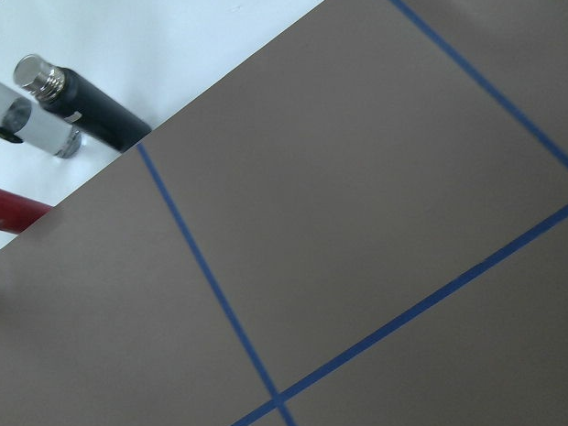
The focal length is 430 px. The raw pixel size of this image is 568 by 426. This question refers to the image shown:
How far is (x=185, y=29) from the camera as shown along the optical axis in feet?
2.592

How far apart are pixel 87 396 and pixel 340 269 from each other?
0.361m

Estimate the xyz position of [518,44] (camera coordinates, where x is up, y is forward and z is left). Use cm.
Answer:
(19.4, 48.7, -26.8)

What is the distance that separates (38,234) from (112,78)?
0.343 metres

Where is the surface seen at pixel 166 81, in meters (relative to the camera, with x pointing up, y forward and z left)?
(0.239, 0.771, 0.213)

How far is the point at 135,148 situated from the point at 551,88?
53.4 cm

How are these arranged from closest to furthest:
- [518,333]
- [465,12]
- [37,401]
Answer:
[518,333] < [465,12] < [37,401]

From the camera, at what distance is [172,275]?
0.548m

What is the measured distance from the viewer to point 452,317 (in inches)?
17.14

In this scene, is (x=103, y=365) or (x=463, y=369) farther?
(x=103, y=365)

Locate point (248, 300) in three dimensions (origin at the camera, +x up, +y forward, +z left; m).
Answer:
(-0.105, 0.508, 0.042)

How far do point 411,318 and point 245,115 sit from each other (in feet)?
1.086

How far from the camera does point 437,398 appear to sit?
421mm

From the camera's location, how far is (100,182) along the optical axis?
0.623 m

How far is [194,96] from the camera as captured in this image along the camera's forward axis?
2.437ft

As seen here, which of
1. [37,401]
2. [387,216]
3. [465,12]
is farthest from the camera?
[37,401]

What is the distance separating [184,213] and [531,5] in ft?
1.616

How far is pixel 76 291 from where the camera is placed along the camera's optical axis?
1.928 feet

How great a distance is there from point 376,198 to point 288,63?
0.748ft

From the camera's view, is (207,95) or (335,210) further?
(207,95)

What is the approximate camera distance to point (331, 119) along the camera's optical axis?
0.536 metres

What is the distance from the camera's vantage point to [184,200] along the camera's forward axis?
57.2 cm

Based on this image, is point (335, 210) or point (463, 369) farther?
point (335, 210)
